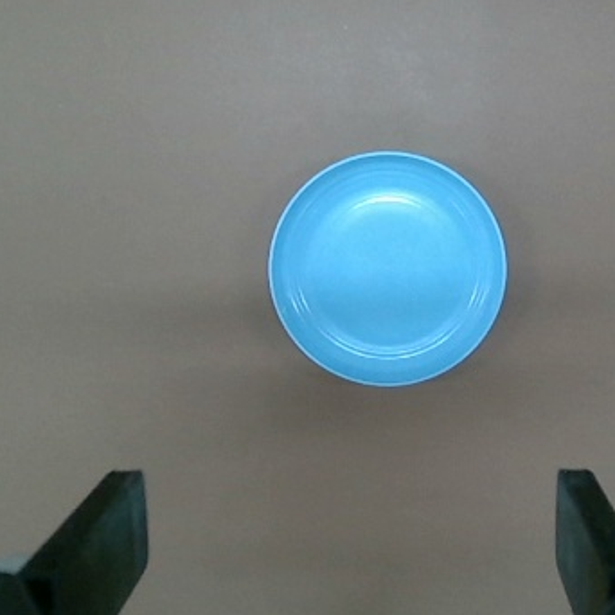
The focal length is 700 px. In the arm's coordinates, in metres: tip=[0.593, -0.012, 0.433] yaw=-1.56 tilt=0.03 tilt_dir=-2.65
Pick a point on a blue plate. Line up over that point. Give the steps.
Blue plate: at (385, 259)
Where the gripper would land: (377, 234)
Gap right in the picture ~ 0.006 m
Gap up in the picture ~ -0.022 m
Picture right, in the arm's axes = (cos(yaw), sin(yaw)) = (cos(-1.56), sin(-1.56)) = (0.011, -1.000)
Picture up, in the arm's axes = (-sin(yaw), cos(yaw)) = (1.000, 0.011)
Move = gap right * picture right + gap up * picture up = 0.006 * (0.011, -1.000) + (-0.022) * (1.000, 0.011) = (-0.022, -0.006) m
New position = tip + move = (0.593, -0.012) + (-0.022, -0.006) = (0.571, -0.018) m
Distance to move = sqrt((-0.022)**2 + (-0.006)**2) = 0.023 m
Lined up to begin with (within 0.02 m)? 0.023 >= 0.02, so no
